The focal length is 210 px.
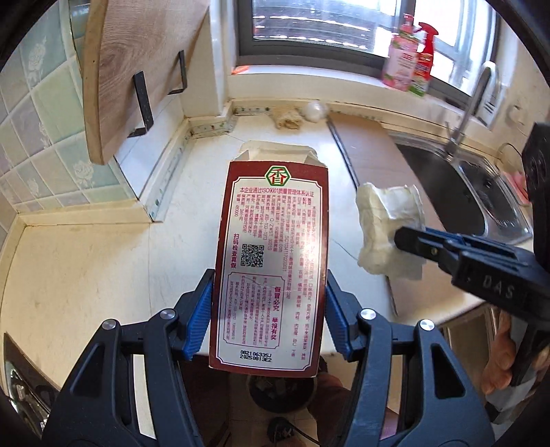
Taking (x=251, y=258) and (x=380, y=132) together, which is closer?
(x=251, y=258)

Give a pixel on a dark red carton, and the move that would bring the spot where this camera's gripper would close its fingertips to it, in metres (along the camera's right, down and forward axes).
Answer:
[271,261], offset (0.000, -0.013, -0.027)

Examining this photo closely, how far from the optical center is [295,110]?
1.681 ft

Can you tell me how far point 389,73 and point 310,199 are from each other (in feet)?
2.11

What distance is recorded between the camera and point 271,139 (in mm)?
449

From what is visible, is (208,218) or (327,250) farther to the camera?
(208,218)

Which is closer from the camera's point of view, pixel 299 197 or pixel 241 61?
pixel 299 197

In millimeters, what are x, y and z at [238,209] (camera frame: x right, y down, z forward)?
(-17, -4, 111)

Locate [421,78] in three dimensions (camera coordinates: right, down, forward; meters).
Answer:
(0.486, -0.443, 0.448)

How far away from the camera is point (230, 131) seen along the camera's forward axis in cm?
47.1

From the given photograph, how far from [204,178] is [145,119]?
6.89 inches

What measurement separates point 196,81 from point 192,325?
462 mm

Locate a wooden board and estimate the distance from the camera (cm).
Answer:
(138, 68), 16.3 cm

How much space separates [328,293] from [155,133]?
1.248ft

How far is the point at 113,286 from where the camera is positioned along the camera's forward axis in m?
0.24

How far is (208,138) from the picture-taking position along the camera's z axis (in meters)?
0.46

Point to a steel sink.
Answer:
(464, 192)

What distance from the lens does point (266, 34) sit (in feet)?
1.60

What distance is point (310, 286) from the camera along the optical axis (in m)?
0.10

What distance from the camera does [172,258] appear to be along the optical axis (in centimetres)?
27.1

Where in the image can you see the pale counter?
(85, 274)
